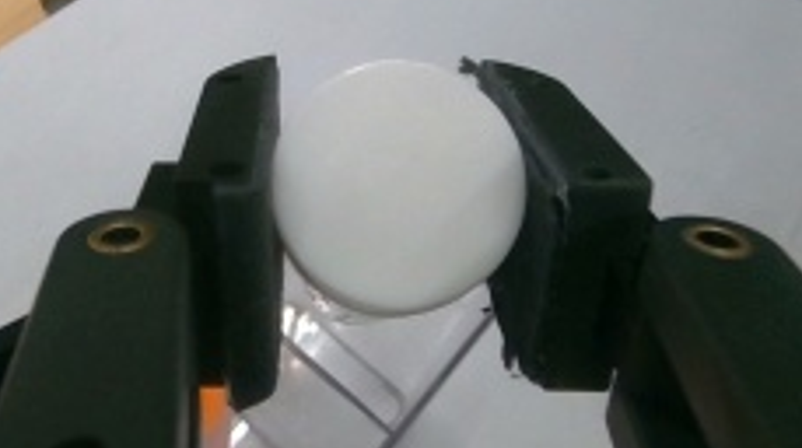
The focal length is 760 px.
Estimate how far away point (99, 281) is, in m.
0.072
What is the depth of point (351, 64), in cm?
33.2
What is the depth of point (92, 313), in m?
0.068
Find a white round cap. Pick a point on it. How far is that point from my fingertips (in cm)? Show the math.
Where the fingertips would meet: at (359, 163), depth ≈ 10.8 cm
White round cap: at (397, 187), depth ≈ 9.6 cm
Ahead = object depth − fingertip depth = 9.6 − 10.8 = -1.2 cm
Right of the fingertips ≈ 0.4 cm
Down from the fingertips ≈ 0.3 cm
Total distance = √(ahead² + right² + down²) = √((-1.2)² + 0.4² + 0.3²) = 1.3 cm
